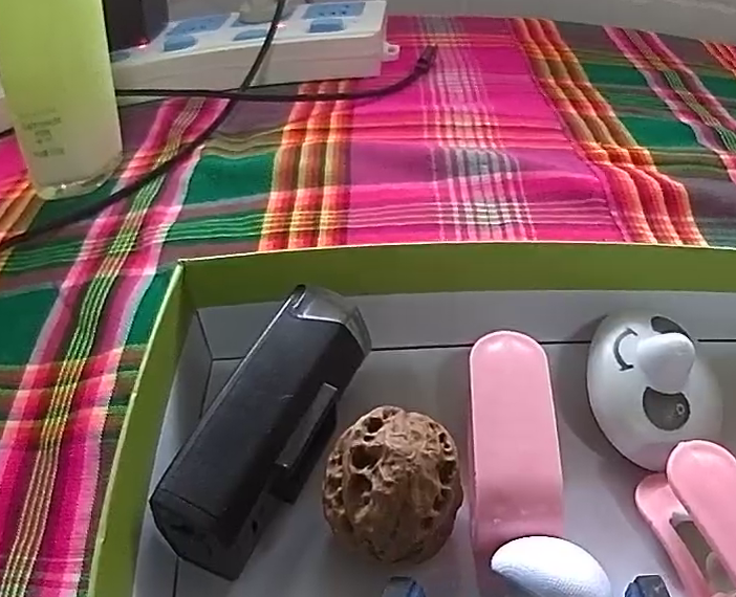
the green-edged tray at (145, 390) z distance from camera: 5.1 inches
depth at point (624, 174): 9.4 inches
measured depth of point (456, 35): 15.4 inches
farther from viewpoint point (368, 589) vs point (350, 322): point (350, 322)
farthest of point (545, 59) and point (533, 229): point (545, 59)
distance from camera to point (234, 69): 12.9 inches
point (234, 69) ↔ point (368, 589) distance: 11.1 inches
